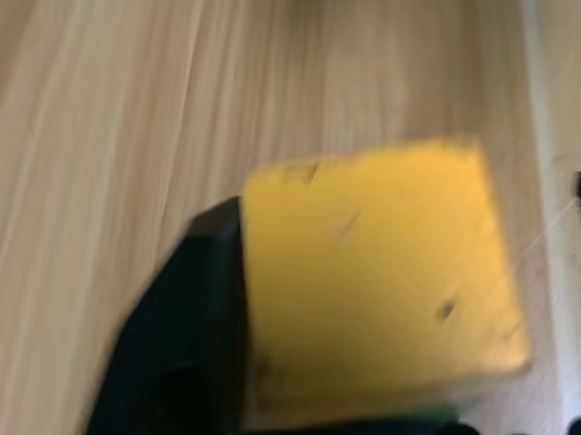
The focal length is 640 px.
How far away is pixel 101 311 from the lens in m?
0.225

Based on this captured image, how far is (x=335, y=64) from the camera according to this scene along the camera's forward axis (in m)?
0.251

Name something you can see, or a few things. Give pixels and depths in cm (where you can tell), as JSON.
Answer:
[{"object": "yellow block", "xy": [380, 274]}, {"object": "wooden counter", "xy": [36, 114], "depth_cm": 26.3}]

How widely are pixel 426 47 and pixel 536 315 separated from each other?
114 mm

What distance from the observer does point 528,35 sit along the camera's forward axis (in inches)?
9.56

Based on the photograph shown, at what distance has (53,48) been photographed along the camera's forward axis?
27.5 cm

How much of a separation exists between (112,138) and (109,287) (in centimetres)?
6.1

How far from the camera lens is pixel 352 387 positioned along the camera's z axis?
3.96 inches

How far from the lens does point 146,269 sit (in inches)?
9.01

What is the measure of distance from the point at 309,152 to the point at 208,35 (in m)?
0.073

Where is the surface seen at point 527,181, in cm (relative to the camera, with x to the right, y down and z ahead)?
(8.5, -1.3, 22.0)

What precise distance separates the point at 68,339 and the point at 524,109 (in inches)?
7.20

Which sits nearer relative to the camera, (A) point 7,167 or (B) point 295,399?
(B) point 295,399

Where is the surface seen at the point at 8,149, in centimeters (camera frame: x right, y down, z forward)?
(-11.1, -2.7, 25.8)

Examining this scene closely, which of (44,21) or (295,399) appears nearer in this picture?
(295,399)

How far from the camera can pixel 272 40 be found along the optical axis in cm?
26.0

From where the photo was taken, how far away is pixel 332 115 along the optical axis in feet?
0.795

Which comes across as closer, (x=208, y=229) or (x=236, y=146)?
(x=208, y=229)
